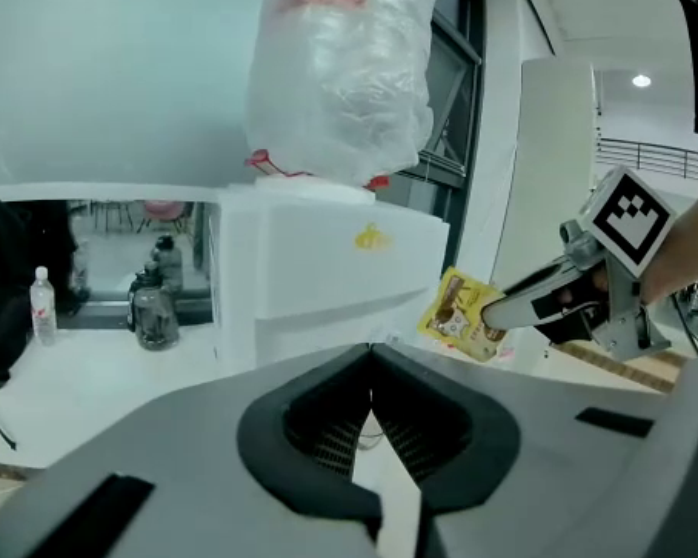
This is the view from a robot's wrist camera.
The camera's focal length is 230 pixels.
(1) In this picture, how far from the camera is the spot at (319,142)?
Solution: 24.1 cm.
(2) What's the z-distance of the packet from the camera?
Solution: 23.4 cm.
